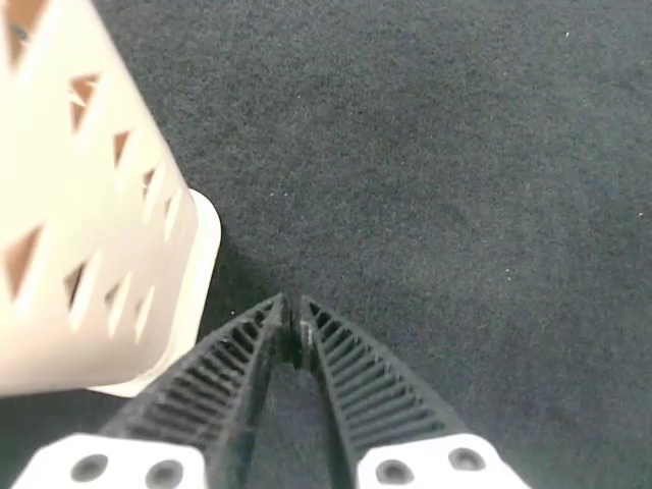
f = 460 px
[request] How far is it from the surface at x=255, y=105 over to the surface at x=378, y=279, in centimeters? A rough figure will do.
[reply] 8 cm
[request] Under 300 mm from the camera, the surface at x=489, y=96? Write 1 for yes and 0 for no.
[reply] 1
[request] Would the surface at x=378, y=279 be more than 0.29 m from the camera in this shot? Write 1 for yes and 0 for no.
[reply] 0
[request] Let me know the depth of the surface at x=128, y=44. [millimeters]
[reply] 184 mm
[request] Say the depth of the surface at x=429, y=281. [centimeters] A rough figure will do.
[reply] 17 cm
